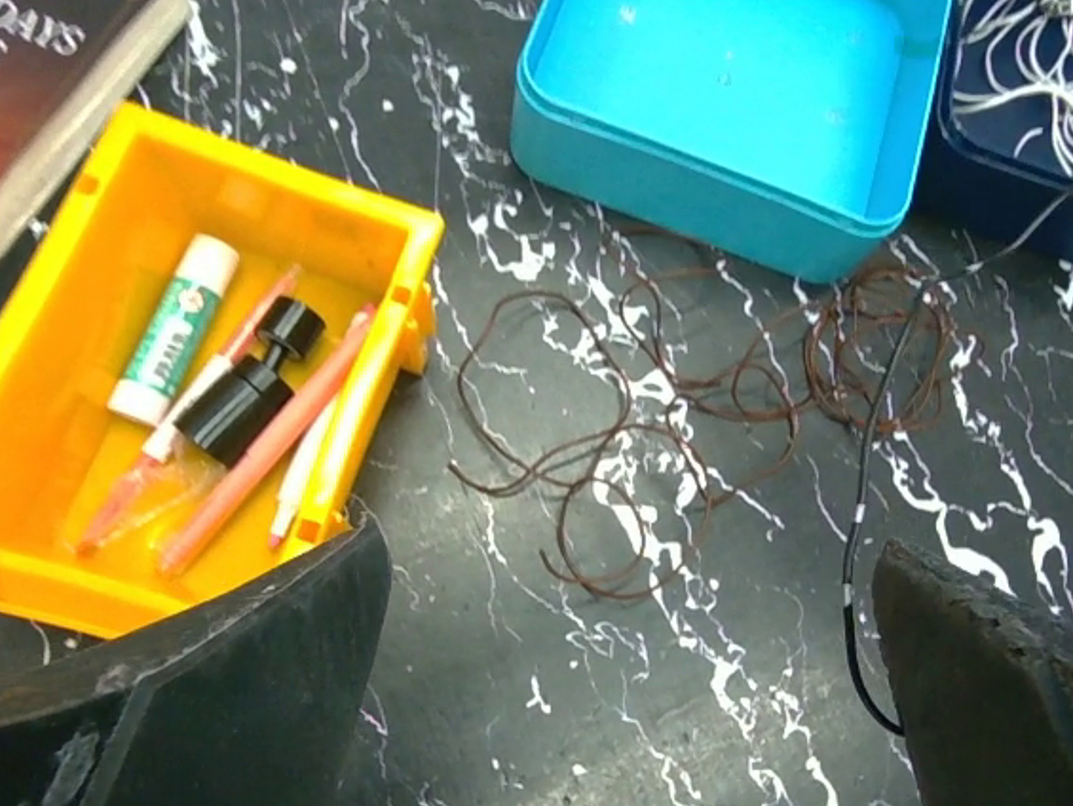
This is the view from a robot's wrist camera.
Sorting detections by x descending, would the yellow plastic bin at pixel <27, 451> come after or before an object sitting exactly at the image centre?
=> After.
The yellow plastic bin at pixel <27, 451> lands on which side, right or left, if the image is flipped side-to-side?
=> Right.
